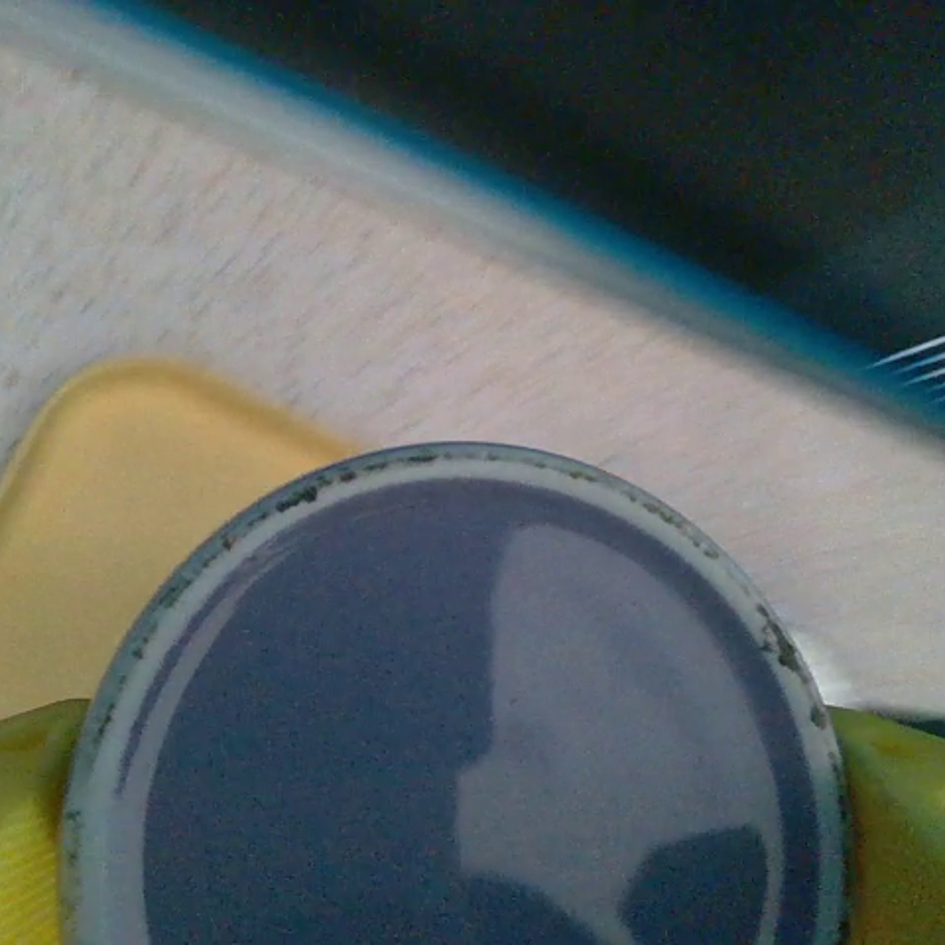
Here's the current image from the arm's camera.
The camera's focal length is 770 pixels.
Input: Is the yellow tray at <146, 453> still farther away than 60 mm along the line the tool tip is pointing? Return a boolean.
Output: true
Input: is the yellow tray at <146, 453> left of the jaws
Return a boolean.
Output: true
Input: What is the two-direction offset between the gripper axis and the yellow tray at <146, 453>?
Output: 92 mm to the left, 27 mm down
